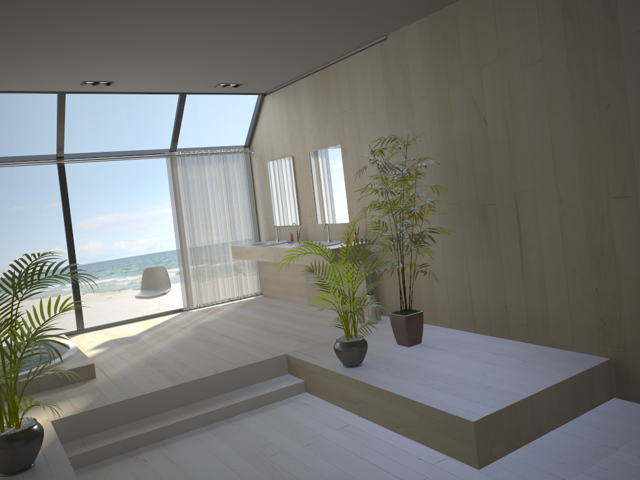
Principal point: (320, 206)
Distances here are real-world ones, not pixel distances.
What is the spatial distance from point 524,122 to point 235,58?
2845 millimetres

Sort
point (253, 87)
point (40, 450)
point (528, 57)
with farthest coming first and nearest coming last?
point (253, 87) → point (528, 57) → point (40, 450)

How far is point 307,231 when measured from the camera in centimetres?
683

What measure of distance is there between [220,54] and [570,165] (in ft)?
10.7

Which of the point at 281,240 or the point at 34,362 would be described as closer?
the point at 34,362

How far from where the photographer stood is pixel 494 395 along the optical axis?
331 centimetres

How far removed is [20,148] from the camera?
15486 millimetres

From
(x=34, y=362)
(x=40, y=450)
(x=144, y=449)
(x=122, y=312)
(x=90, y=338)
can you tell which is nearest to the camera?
(x=40, y=450)

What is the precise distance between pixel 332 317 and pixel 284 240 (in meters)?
1.55

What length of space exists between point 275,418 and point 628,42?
3441 millimetres

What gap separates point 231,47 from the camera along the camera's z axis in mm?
5084

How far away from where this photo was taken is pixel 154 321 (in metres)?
6.85

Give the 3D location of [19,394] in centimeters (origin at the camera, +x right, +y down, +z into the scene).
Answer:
(-236, 148, 435)

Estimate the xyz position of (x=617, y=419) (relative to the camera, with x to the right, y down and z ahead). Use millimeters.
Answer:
(1833, 1306, 3405)

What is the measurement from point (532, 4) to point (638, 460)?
2964 millimetres

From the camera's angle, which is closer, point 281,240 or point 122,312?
point 281,240

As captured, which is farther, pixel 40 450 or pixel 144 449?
pixel 144 449

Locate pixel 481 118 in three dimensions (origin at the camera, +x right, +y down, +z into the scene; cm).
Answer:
(129, -71, 442)

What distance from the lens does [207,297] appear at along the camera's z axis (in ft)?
24.1

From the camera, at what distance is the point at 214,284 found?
749cm

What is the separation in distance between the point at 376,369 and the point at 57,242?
1422 centimetres

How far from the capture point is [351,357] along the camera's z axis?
409 centimetres

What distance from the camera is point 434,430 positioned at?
10.7ft
